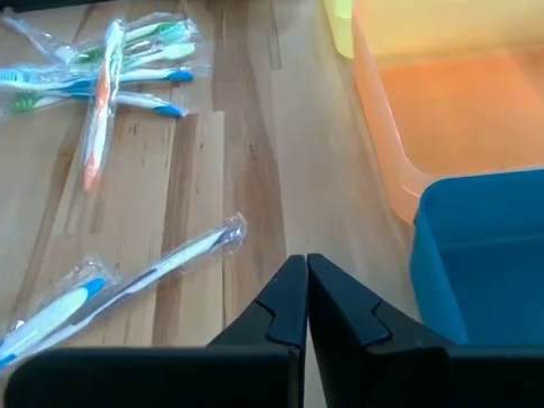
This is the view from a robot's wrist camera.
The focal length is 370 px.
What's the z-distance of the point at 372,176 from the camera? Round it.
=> 27 cm
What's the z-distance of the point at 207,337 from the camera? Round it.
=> 22 cm
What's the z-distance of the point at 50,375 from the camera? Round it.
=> 3 cm
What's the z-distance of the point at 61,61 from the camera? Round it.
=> 35 cm
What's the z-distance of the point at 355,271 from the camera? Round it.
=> 24 cm
